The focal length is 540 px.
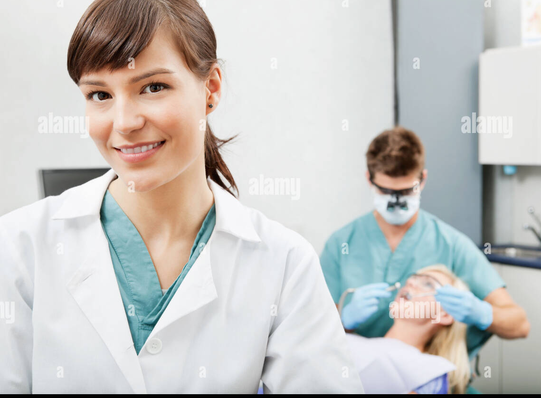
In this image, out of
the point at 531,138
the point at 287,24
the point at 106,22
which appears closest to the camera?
the point at 106,22

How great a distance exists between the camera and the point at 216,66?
2.94 feet

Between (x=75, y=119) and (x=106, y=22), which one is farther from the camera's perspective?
(x=75, y=119)

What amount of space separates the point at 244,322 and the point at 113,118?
0.37m

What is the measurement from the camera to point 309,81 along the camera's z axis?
5.76ft

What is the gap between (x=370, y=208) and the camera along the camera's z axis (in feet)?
6.07

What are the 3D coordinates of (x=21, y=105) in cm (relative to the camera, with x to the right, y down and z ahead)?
(-71, -27, 154)

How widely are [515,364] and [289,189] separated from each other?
1361mm

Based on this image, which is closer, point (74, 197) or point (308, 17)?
point (74, 197)

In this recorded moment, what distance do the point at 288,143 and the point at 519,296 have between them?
1257 mm

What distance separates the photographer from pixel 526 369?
2207 millimetres

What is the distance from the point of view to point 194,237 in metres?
0.92

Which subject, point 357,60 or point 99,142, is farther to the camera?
point 357,60

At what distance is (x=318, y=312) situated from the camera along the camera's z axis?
0.88 meters

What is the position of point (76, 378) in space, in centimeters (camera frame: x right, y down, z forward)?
(-29, 27, 79)

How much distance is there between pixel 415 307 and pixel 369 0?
43.5 inches

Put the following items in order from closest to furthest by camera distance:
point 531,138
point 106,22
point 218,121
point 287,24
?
point 106,22
point 218,121
point 287,24
point 531,138

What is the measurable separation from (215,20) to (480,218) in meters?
1.56

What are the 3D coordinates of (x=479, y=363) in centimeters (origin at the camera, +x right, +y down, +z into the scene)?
(93, 73, 238)

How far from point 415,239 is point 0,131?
1327 mm

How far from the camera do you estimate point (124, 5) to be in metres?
0.77

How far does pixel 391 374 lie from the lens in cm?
150

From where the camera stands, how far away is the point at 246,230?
2.92 feet
